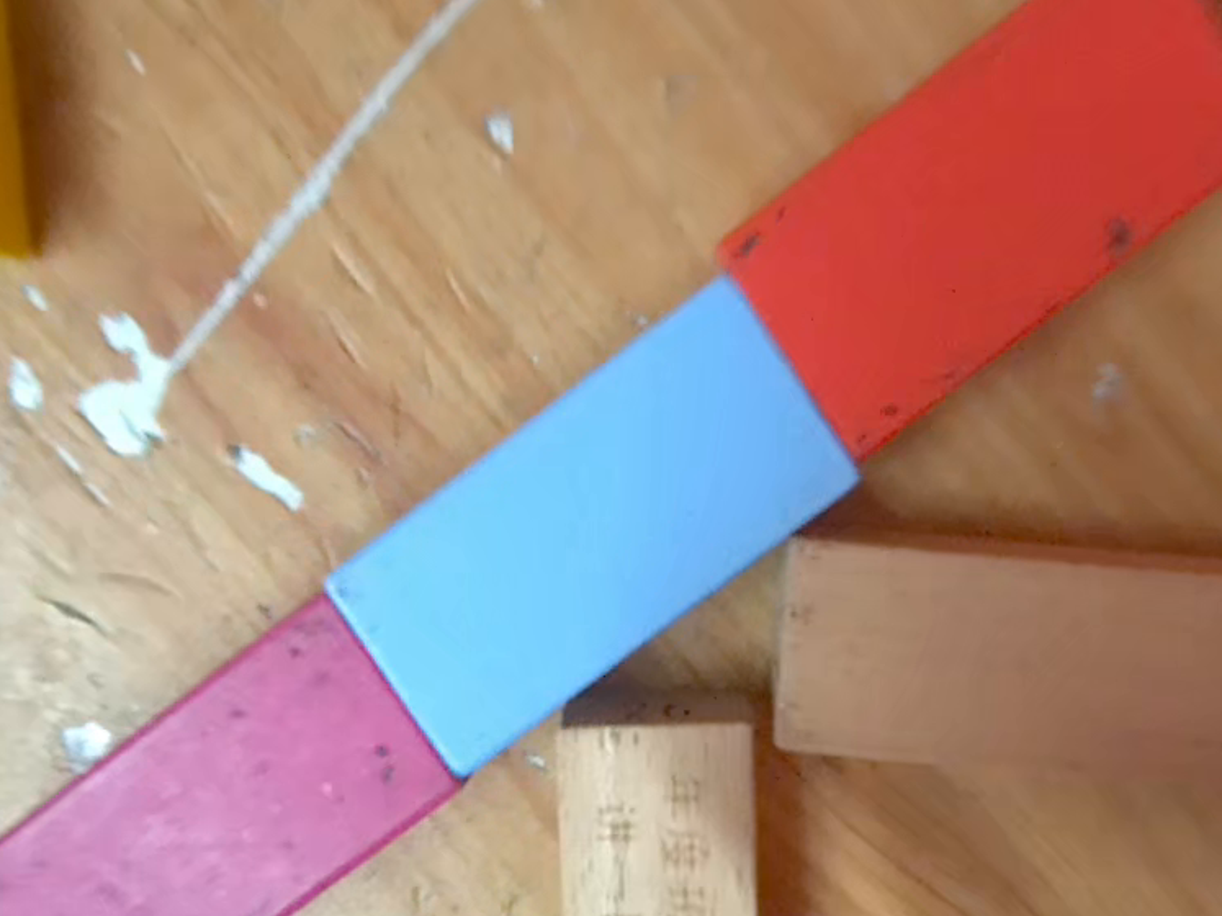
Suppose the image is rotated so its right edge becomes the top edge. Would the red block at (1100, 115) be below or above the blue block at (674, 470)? Above
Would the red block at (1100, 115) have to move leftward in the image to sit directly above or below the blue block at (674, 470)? Yes
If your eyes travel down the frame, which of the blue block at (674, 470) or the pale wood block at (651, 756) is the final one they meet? The pale wood block
